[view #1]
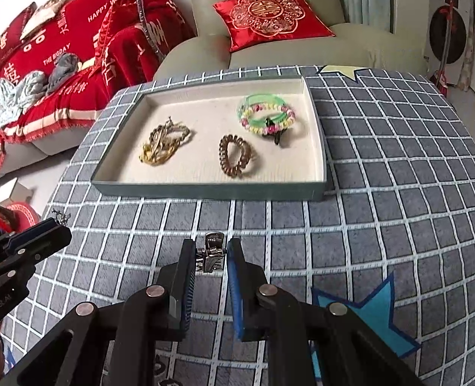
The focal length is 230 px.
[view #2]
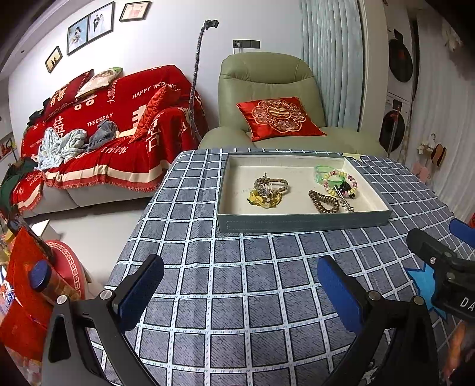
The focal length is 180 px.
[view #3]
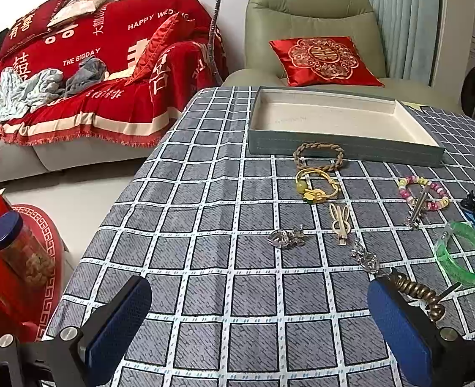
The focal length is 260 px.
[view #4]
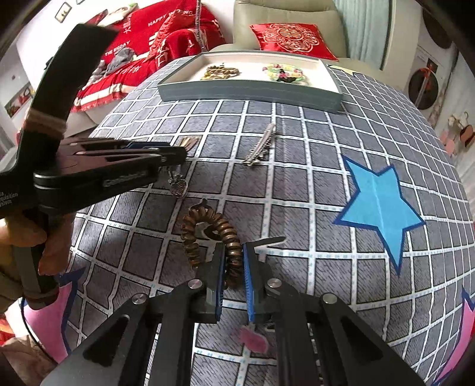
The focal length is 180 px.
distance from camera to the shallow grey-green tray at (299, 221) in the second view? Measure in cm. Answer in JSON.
{"estimate_cm": 24.0}
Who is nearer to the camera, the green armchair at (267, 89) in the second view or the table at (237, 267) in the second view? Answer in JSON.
{"estimate": "table"}
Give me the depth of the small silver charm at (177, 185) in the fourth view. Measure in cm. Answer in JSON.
{"estimate_cm": 16.8}
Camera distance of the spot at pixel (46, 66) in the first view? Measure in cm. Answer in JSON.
{"estimate_cm": 110.0}
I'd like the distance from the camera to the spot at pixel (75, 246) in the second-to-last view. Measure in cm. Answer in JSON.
{"estimate_cm": 97.9}
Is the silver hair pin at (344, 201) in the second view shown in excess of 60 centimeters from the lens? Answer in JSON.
{"estimate": false}
